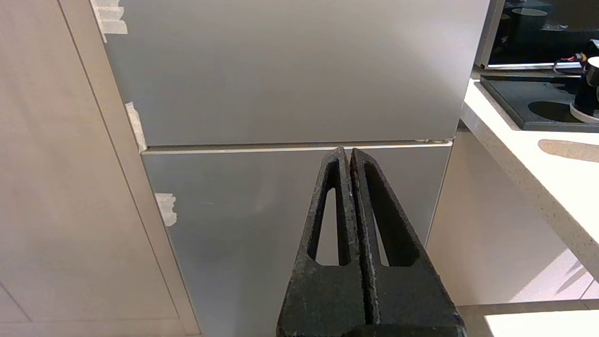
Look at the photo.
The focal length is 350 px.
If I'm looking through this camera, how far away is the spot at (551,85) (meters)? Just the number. 0.744
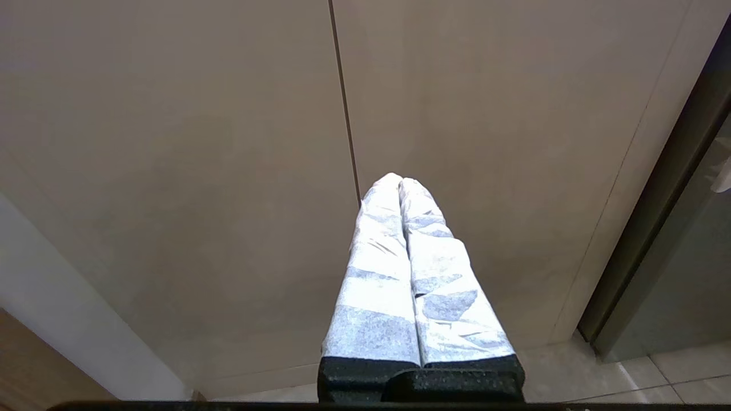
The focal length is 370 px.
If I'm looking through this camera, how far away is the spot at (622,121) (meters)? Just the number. 0.592
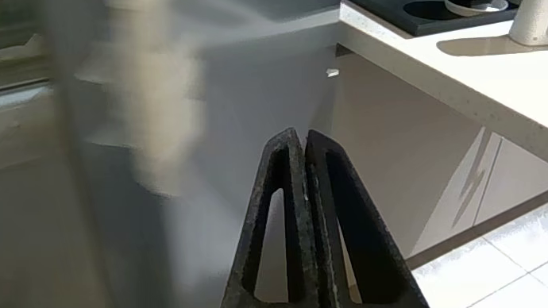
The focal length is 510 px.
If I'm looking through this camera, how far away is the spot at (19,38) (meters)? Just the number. 0.630
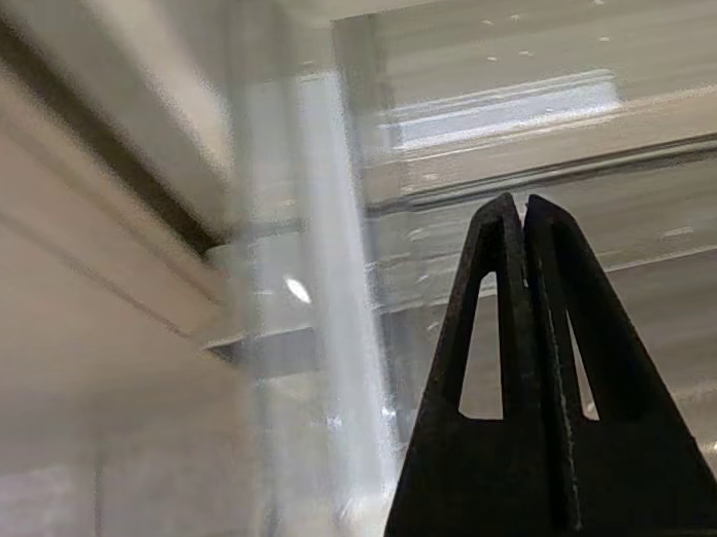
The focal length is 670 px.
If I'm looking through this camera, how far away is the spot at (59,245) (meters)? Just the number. 0.456
